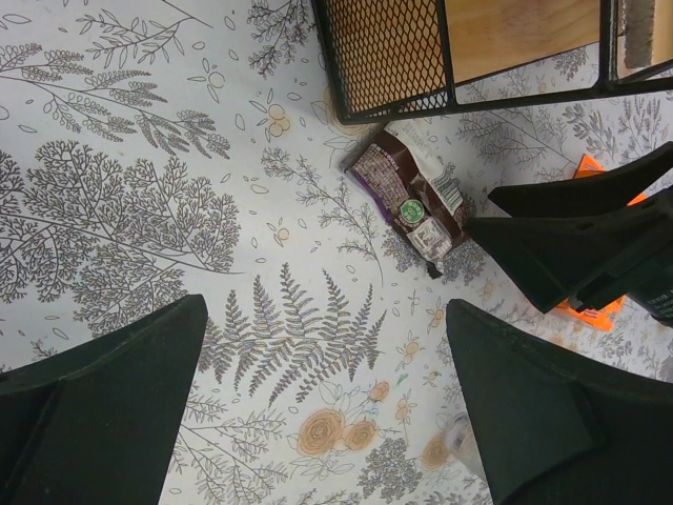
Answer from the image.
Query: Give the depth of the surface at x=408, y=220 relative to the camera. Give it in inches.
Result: approx. 11.3 in
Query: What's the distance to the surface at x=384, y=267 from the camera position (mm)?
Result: approx. 305 mm
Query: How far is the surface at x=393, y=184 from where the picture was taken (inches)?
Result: approx. 10.6 in
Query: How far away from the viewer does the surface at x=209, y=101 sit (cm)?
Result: approx. 21.7 cm
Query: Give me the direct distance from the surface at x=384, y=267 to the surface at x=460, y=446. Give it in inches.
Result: approx. 7.8 in
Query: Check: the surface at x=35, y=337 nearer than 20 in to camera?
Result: yes
